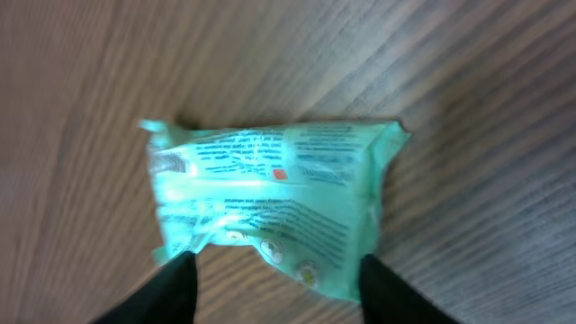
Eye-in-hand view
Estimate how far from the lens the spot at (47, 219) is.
It's 25.1 centimetres away.
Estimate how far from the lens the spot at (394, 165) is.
It's 12.6 centimetres away.
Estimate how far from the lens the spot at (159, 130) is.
It's 17.3 centimetres away.
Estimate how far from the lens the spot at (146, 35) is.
It's 16.0 centimetres away.
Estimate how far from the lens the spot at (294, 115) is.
It's 13.8 centimetres away.
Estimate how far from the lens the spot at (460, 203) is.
It's 12.0 centimetres away.
